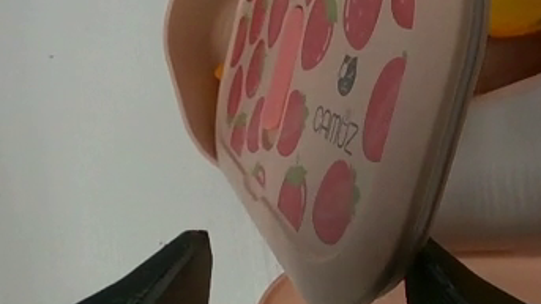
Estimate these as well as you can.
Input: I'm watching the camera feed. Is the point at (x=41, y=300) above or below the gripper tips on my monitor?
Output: below
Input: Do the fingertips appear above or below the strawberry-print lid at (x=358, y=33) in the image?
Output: below
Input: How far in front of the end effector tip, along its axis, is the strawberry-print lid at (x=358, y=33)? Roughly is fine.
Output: approximately 34 millimeters
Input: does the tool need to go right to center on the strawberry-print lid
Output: yes
